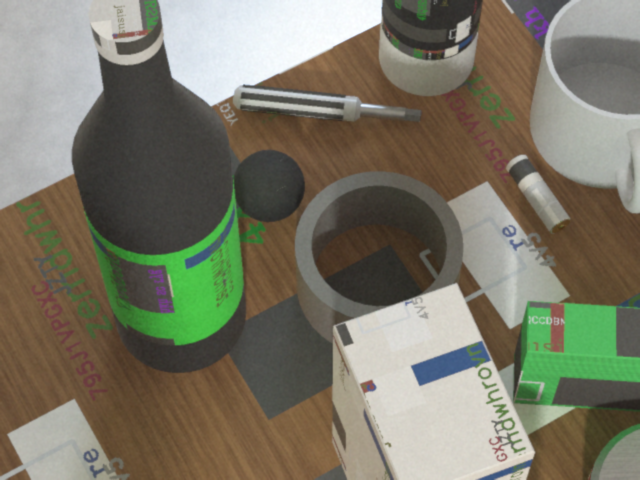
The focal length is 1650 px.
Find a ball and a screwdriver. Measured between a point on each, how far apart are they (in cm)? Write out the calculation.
Ball: at (269, 185), depth ≈ 95.0 cm
Screwdriver: at (315, 104), depth ≈ 100.5 cm
Difference in the image plane ≈ 5.7 cm
Depth difference = 100.5 - 95.0 = 5.5 cm
Distance = √(difference in the image plane² + depth difference²) = √(5.7² + 5.5²) = 7.9 cm
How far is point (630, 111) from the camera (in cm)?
101.5
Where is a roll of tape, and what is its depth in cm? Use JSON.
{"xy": [364, 209], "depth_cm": 96.6}
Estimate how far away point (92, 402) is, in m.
0.93
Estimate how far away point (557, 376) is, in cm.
89.2
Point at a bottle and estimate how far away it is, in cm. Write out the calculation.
Location: (159, 198)
Edges: (80, 193), (232, 176)
Size in the image = √((232 - 80)² + (193 - 176)²) = 153 px
Physical size ≈ 7.4 cm
Distance from the camera = focal length × physical size / size in the image = 1650 × 7.4 / 153 = 79.8 cm
